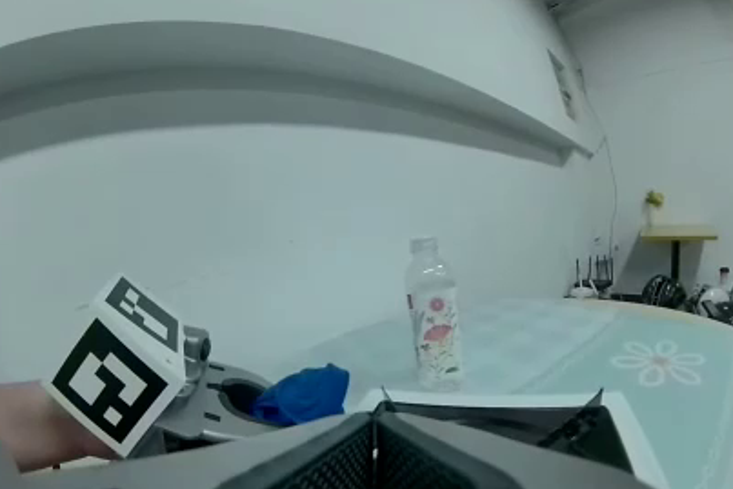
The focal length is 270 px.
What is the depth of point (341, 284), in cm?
73.2
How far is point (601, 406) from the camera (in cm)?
18.4
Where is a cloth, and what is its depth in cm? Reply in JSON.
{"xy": [304, 397], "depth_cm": 18.9}
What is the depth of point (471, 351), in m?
0.508
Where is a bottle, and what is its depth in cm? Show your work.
Position in the image: (430, 286)
Opposite edges: (412, 315), (457, 312)
Size in pixels = sqrt((457 - 412)^2 + (315 - 312)^2) = 45 px
Actual size ≈ 6.4 cm
Distance = focal length * actual size / size in pixels = 270 * 6.4 / 45 = 38.4 cm
